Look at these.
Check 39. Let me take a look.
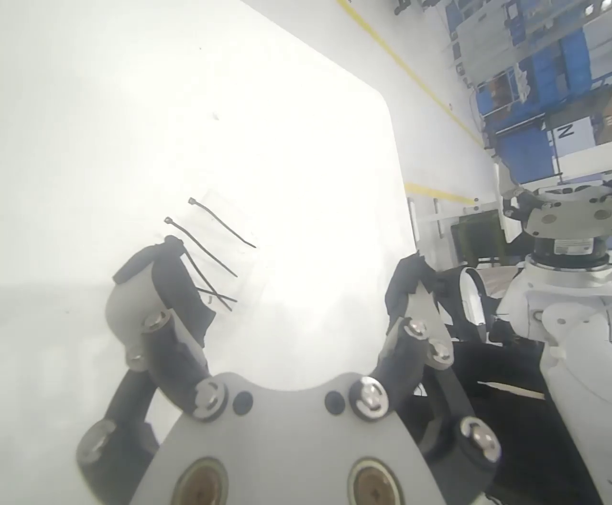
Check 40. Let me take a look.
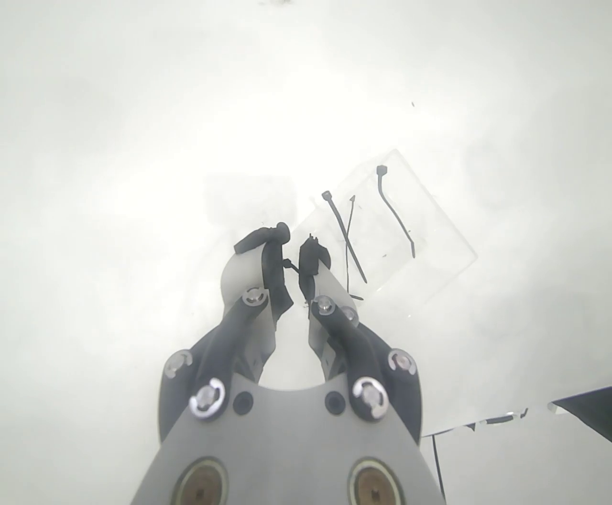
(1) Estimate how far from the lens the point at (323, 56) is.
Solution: 14.3 cm
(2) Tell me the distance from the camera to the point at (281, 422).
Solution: 6.1 cm
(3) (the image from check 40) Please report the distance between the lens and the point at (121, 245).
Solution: 17.2 cm
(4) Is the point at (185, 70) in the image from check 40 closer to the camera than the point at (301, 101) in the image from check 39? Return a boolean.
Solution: True
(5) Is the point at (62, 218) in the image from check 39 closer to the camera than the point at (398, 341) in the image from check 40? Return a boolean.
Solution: True
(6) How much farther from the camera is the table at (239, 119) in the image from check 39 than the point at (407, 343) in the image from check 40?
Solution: 6.2 cm
